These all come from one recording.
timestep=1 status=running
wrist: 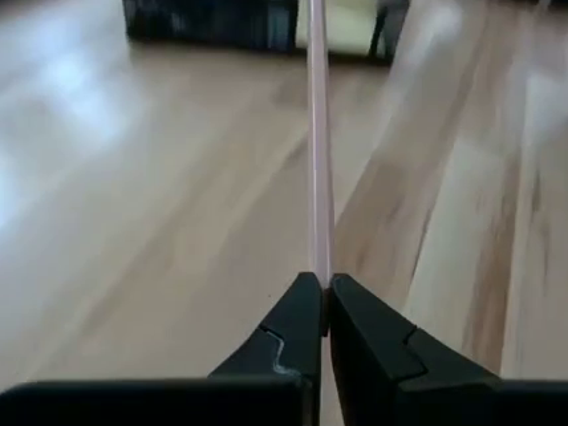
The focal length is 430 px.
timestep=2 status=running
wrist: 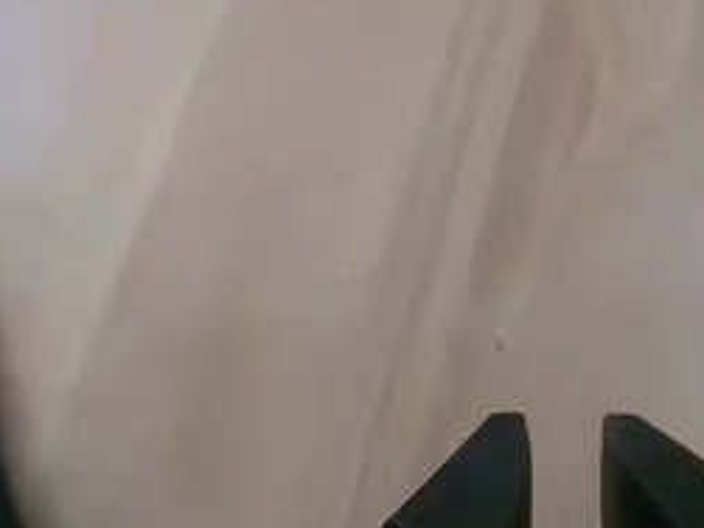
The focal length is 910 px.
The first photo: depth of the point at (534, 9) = 47.8 centimeters
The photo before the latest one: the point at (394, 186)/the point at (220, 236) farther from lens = the point at (394, 186)
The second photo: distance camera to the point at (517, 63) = 17.5 centimeters
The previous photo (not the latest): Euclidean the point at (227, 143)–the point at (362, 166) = 8.0 centimeters
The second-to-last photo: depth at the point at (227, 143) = 25.3 centimeters
